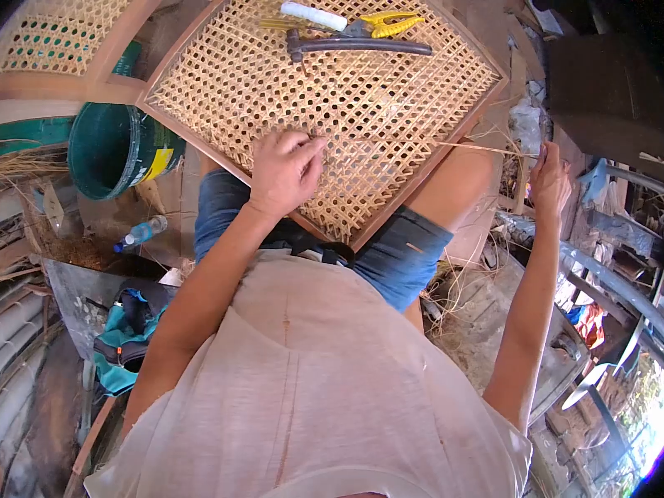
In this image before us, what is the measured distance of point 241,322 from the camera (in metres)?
0.26

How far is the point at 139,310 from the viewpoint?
0.60 metres

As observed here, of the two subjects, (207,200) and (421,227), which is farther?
(207,200)

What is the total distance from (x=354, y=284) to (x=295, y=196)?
0.464ft

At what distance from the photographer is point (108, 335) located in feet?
1.73

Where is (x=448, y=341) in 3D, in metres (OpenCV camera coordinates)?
(0.563, 0.428, 1.071)

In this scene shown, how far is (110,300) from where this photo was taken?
723 mm

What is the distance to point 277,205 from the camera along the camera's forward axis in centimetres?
33.1

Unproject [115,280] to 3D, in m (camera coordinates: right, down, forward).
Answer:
(-0.828, 0.107, 0.715)

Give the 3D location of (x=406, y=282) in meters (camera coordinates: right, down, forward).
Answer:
(0.135, 0.059, 0.442)

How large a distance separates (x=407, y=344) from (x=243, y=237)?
24.8cm

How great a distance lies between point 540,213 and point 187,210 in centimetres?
99.8

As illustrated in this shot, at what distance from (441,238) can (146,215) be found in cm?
99.5

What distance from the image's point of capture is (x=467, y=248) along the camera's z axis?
3.088 feet

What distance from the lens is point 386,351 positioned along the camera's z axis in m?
0.28

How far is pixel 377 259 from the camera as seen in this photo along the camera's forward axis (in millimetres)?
435

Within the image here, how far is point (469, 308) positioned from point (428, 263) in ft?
2.83

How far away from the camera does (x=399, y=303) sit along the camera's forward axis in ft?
1.50

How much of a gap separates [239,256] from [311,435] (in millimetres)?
229
